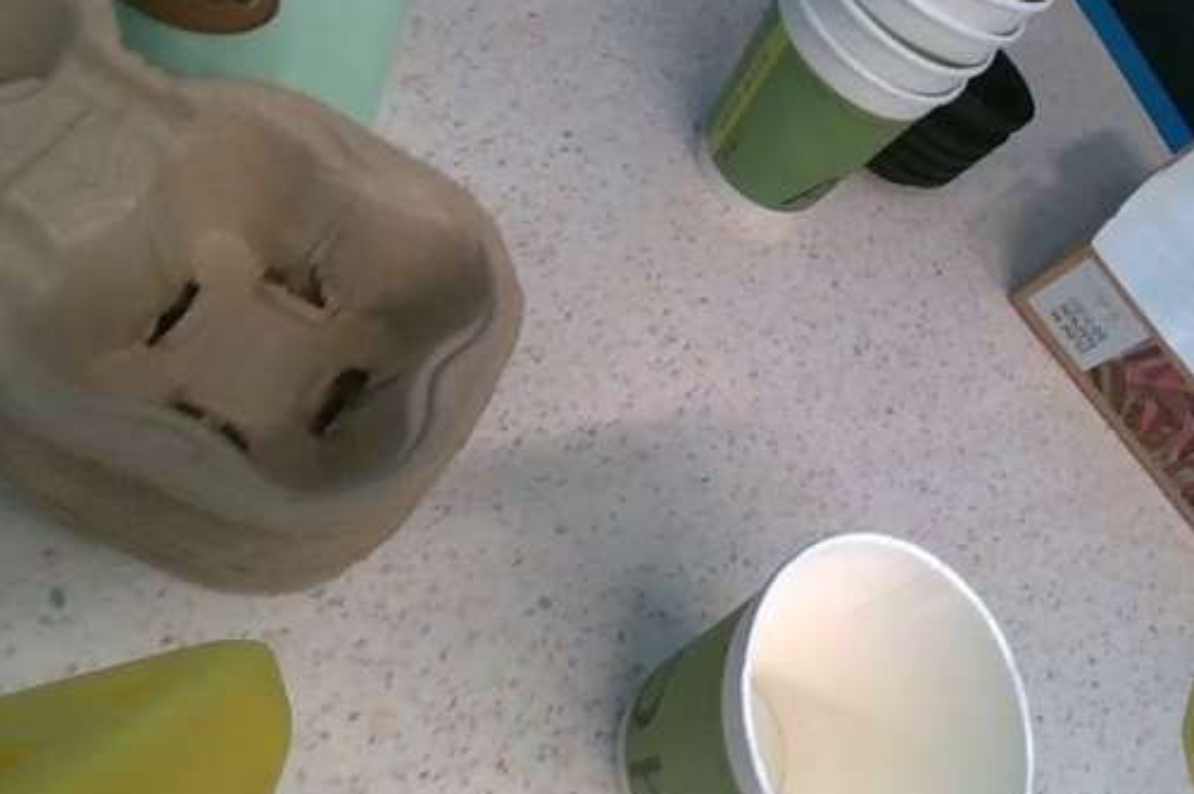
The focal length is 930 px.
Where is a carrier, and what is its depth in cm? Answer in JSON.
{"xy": [198, 355], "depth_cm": 23.9}
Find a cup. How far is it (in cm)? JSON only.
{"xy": [840, 747], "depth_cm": 29.8}
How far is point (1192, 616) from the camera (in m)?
0.46
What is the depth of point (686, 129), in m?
0.45
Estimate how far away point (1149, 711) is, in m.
0.42
